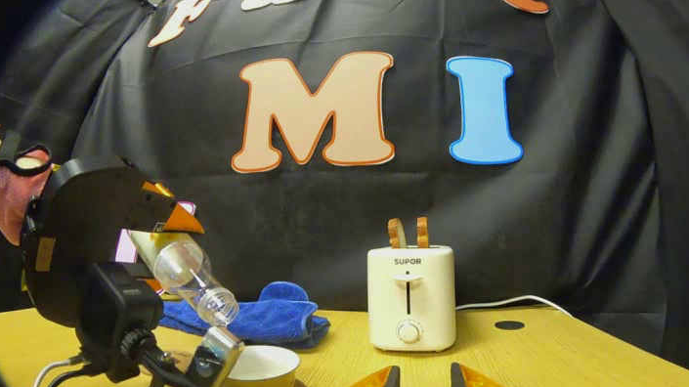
### Compare the depth of the spot at pixel (409, 354) and the spot at pixel (584, 83). Which is farther?
The spot at pixel (584, 83)

### Give the depth of the spot at pixel (321, 193) relative to the camera.
~713 millimetres

### what's the gap in depth from the spot at pixel (311, 365) to the spot at pixel (220, 136)
~408 millimetres

### Find the distance between the spot at pixel (584, 83) and the spot at pixel (220, 136).
~925 millimetres

### What is the distance between the camera and the spot at pixel (262, 210)?
~737 millimetres

### Could you tell me how far apart the spot at pixel (262, 210) and the spot at pixel (321, 193) really are?
~152 millimetres

### Give me the range from the camera to the spot at pixel (181, 138).
~806 millimetres

